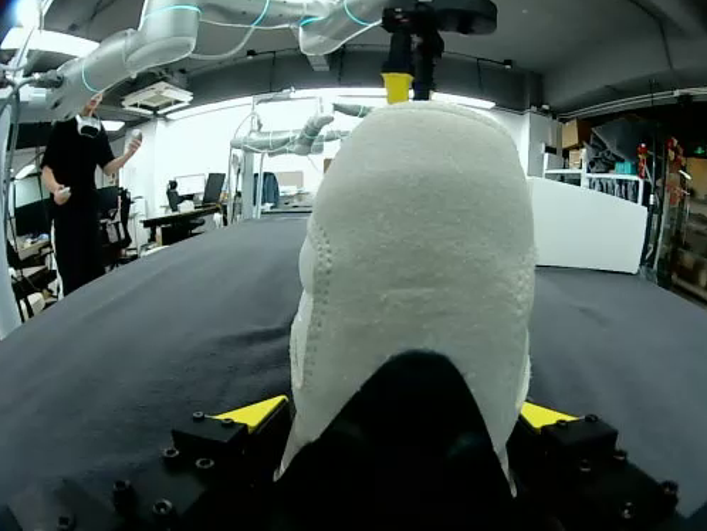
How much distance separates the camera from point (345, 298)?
0.06 metres

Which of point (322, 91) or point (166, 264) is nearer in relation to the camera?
point (166, 264)

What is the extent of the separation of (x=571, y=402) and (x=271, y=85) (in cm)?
541.3

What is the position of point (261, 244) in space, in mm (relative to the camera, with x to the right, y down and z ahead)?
(-167, -39, 525)

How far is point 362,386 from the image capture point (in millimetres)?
60

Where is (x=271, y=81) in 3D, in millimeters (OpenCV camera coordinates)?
(-1474, -3113, 4233)

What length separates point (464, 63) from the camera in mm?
3897

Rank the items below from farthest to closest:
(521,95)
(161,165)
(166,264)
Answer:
(161,165) → (521,95) → (166,264)

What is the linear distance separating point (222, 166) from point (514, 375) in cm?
559.5

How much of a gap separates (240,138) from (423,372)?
2082 mm

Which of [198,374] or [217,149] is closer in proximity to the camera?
[198,374]

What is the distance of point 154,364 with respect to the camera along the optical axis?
15.8 centimetres

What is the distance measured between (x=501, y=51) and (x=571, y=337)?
5134mm

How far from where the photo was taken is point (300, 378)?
0.07 meters

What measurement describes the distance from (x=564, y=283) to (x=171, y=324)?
0.45 meters

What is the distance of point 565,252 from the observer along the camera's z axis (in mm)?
400

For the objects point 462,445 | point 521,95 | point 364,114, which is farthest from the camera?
point 521,95

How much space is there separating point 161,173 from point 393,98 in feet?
20.01

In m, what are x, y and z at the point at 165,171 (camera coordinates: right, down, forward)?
(-3.665, -1.875, 4.720)

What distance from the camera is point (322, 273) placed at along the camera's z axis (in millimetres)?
63

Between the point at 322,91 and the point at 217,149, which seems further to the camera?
the point at 217,149

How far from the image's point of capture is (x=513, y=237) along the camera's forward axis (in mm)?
55

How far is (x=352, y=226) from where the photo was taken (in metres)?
0.06
